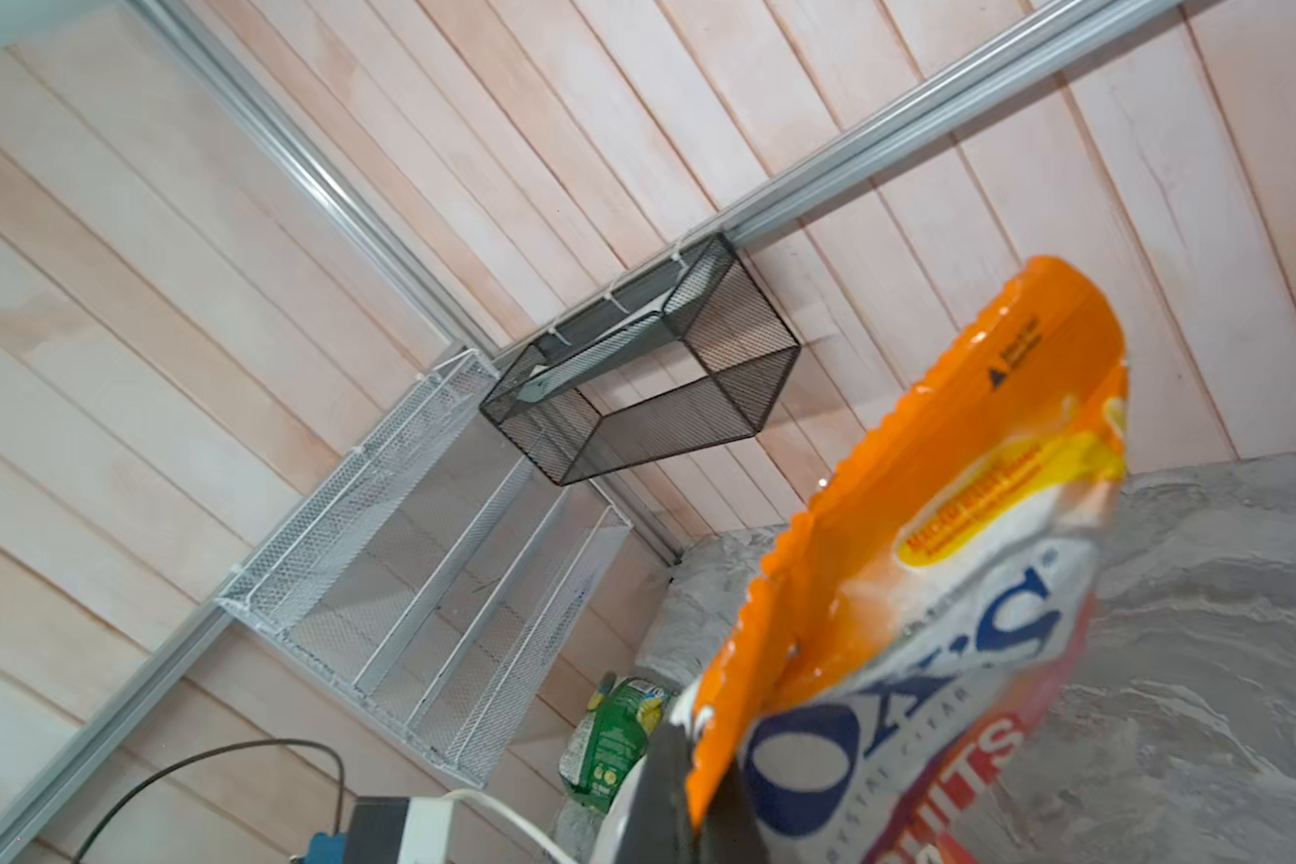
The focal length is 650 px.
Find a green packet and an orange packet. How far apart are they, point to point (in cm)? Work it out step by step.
Green packet: pixel (631, 701), depth ≈ 76.4 cm
Orange packet: pixel (883, 677), depth ≈ 8.7 cm
Gap across the image ≈ 32.3 cm
Depth gap = 76.4 - 8.7 = 67.7 cm
Straight-line distance = √(gap across the image² + depth gap²) = √(32.3² + 67.7²) = 75.0 cm
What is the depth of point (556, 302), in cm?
79.8
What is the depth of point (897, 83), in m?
0.474
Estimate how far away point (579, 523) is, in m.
0.930
